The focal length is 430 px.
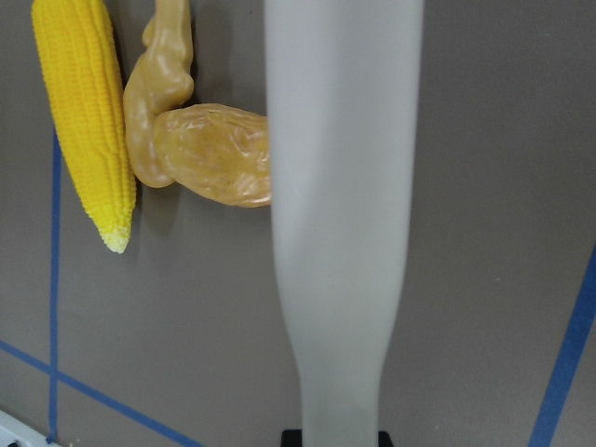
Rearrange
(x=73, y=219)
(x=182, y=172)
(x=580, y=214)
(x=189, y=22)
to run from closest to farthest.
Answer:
(x=580, y=214) → (x=182, y=172) → (x=189, y=22) → (x=73, y=219)

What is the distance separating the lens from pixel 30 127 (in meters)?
0.370

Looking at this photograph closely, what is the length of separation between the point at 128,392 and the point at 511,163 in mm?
349

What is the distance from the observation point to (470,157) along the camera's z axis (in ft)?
0.755

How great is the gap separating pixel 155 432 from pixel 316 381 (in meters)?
0.292

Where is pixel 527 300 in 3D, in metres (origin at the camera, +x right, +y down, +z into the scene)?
(0.122, 0.042, 0.231)

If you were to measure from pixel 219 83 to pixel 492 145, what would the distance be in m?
0.173

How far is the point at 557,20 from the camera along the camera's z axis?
8.05 inches

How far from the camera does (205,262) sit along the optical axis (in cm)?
31.5

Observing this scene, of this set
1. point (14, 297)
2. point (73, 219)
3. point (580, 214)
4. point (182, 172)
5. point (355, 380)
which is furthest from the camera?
point (14, 297)

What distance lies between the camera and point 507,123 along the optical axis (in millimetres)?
220

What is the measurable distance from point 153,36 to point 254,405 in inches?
10.40

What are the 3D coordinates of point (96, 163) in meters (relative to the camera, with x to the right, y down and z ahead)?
(-0.137, -0.040, 0.291)

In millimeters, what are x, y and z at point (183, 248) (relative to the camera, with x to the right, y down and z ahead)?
(-86, 19, 322)

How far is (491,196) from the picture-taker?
0.753ft

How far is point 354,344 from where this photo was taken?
139 millimetres

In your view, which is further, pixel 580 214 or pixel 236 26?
pixel 236 26

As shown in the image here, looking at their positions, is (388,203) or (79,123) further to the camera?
(79,123)

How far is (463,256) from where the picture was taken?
0.789ft

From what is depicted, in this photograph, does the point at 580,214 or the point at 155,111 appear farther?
the point at 155,111

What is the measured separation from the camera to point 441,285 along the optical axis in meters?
0.248

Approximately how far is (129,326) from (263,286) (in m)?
0.139

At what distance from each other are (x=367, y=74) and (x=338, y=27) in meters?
0.017
